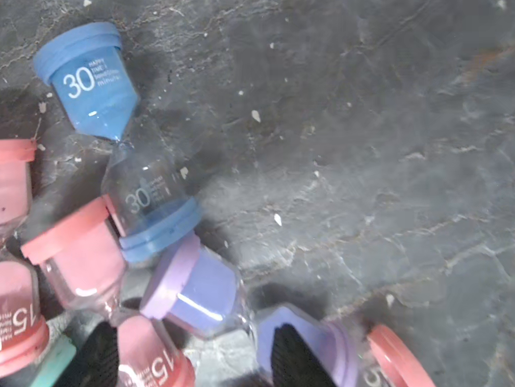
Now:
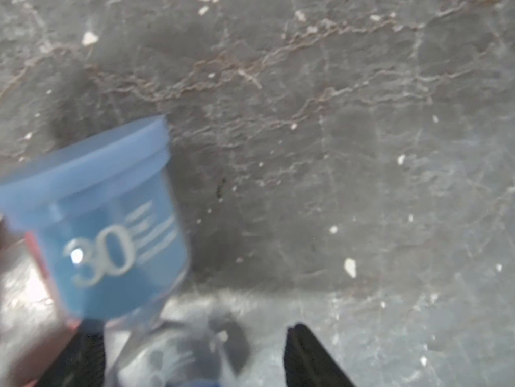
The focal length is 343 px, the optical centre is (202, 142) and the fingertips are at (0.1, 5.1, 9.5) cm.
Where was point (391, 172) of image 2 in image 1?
[268, 53]
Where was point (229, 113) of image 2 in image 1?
[168, 32]
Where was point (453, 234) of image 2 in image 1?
[314, 86]
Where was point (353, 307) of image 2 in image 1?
[262, 141]
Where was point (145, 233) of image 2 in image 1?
[100, 72]
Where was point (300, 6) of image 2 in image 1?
out of view
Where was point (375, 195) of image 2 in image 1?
[261, 69]
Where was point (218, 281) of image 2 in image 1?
[176, 134]
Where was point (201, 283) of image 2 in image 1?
[166, 136]
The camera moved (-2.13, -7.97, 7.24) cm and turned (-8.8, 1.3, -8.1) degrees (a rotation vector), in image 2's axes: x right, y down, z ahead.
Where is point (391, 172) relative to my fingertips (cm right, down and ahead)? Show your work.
Match in image 1: (268, 53)
Lens distortion: small, but non-square pixels can throw off triangulation
Estimated depth: about 11.3 cm
Right of the camera = (x - centre x) * depth / focal length = (391 - 202) * 11.3 / 343 = 6.2 cm
Down from the camera = (y - centre y) * depth / focal length = (172 - 142) * 11.3 / 343 = 1.0 cm
Offset = (right, down, depth) - fingertips = (6.2, 1.0, 11.3) - (0.1, 5.1, 9.5) = (6.1, -4.1, 1.8) cm
If I closed now, would that point be between the fingertips? no
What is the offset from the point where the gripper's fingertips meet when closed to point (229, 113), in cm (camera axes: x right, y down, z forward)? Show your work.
Match in image 1: (168, 32)
Lens distortion: small
Corrected for the turn = (168, 32) rotated by (8.8, -1.3, 8.1) degrees = (178, -34)
Parallax in y = -34 - 113 = -147 px
Pixels from centre = -34 - 142 = -176 px
Depth = (focal length * move down - pixels from centre * move ahead) / parallax = (343 * (-7.97) - (-176) * 7.24) / (-147) = (-2733.71 - (-1274.24)) / (-147) = -1459.47 / (-147) = 9.9 cm
Right of the camera = (x - centre x) * depth / focal length = (229 - 202) * 9.9 / 343 = 0.8 cm
Down from the camera = (y - centre y) * depth / focal length = (113 - 142) * 9.9 / 343 = -0.8 cm
Offset = (right, down, depth) - fingertips = (0.8, -0.8, 9.9) - (0.1, 5.1, 9.5) = (0.7, -5.9, 0.4) cm
If I closed now, would that point be between the fingertips? no
